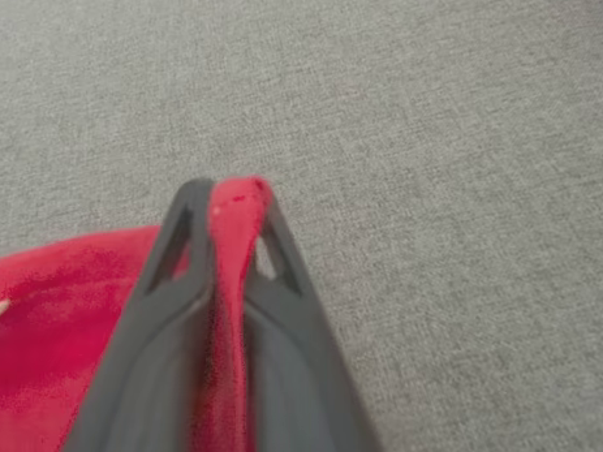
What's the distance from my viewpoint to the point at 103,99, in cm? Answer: roughly 21.3 cm
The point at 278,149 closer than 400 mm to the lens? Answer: yes
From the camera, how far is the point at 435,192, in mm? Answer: roughly 164 mm
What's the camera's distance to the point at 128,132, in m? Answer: roughly 0.199 m
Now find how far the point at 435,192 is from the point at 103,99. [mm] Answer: roughly 118 mm
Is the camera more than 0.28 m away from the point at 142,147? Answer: no
